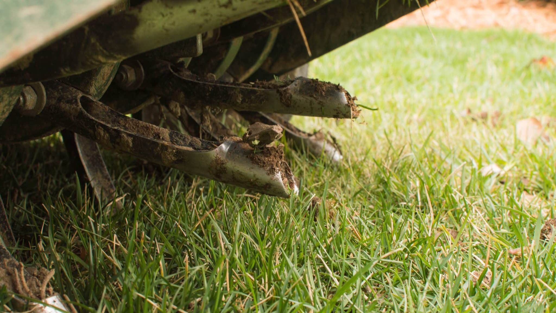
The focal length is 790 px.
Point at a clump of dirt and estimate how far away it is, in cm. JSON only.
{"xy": [262, 134], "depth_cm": 39.2}
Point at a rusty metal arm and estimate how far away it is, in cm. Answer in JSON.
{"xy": [170, 145], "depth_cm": 39.8}
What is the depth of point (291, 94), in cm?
44.6
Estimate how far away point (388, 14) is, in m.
0.523
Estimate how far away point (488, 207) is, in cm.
51.7
